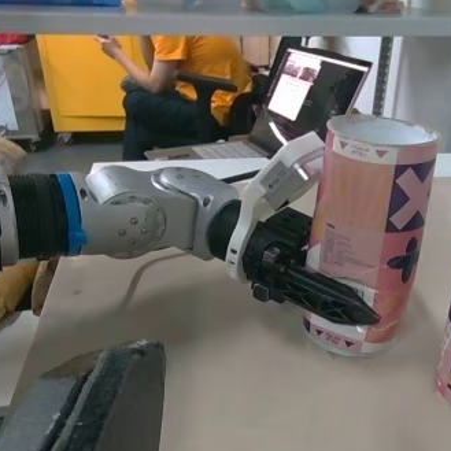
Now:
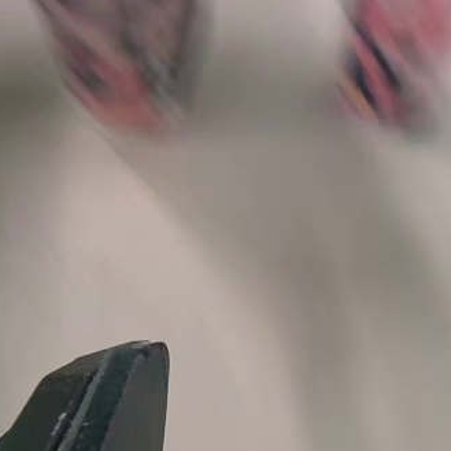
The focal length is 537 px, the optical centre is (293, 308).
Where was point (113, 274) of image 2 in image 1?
out of view
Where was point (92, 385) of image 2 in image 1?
on the gripper
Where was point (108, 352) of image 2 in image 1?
on the gripper
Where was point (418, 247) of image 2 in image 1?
out of view
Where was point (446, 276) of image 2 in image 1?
out of view
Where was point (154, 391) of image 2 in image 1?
on the gripper
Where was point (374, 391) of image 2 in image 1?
out of view
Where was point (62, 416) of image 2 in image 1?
on the gripper
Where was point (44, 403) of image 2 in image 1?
on the gripper
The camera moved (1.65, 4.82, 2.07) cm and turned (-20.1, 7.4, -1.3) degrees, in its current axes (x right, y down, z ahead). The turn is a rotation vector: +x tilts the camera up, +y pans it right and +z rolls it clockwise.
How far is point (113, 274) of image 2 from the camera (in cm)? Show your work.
In image 1: out of view, so can't triangulate
Depth by eye ≈ 20.9 cm
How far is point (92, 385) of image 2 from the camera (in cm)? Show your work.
In image 1: it moves with the camera, so can't triangulate
Depth by eye ≈ 7.2 cm
